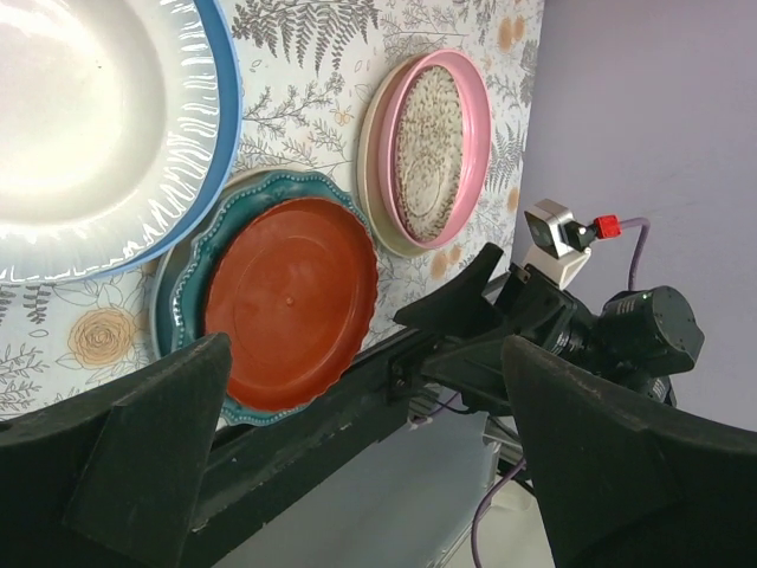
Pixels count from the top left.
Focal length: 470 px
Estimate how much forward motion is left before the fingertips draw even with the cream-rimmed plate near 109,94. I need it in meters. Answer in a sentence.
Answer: Ignoring sideways offset, the cream-rimmed plate near 109,94 is ahead of the fingertips along the tool axis by 0.17 meters.
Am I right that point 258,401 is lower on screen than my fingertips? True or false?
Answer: True.
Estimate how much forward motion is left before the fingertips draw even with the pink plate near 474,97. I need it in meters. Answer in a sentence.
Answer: Ignoring sideways offset, the pink plate near 474,97 is ahead of the fingertips along the tool axis by 0.41 meters.
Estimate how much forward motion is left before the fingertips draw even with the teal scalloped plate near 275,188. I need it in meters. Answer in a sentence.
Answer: Ignoring sideways offset, the teal scalloped plate near 275,188 is ahead of the fingertips along the tool axis by 0.18 meters.
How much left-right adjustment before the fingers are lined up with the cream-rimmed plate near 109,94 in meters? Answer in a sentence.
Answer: I need to move sideways to line up with the cream-rimmed plate near 109,94, and the move is 0.15 meters to the left.
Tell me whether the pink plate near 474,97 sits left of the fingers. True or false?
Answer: false
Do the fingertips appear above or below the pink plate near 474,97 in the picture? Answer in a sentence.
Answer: The fingertips appear below the pink plate near 474,97 in the picture.
